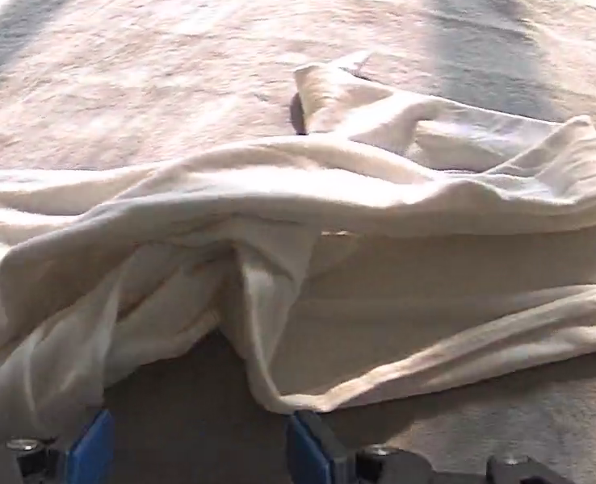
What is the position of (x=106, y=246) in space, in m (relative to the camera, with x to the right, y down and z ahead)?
(-0.058, 0.001, 0.177)

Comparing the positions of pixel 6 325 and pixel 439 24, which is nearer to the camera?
pixel 6 325

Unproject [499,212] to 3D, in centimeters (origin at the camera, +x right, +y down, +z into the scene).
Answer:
(7.2, -1.1, 20.5)

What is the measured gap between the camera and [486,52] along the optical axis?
332mm

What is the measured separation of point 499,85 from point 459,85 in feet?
0.076

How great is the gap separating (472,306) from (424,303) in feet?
0.060

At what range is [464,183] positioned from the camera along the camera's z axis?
19.6cm

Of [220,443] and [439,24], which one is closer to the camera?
[220,443]

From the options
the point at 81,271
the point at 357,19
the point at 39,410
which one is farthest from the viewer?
the point at 357,19

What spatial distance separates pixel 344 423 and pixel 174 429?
58 mm

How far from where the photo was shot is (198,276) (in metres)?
0.177

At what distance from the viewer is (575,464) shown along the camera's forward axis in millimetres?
175

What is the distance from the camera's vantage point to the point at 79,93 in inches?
13.35

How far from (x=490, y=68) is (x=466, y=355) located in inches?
7.48

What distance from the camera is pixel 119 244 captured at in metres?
0.176

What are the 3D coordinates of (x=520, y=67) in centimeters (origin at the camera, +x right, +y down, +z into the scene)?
(13.1, -10.0, 32.1)

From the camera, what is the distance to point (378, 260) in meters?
0.218

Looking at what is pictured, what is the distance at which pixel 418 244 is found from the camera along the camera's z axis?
22.0 cm

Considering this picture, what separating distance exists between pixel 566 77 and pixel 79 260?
281mm

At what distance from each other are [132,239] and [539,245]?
0.153m

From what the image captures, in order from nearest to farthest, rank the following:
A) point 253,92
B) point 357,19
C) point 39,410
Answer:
1. point 39,410
2. point 253,92
3. point 357,19

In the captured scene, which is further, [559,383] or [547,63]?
[547,63]

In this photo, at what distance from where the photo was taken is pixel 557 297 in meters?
0.214
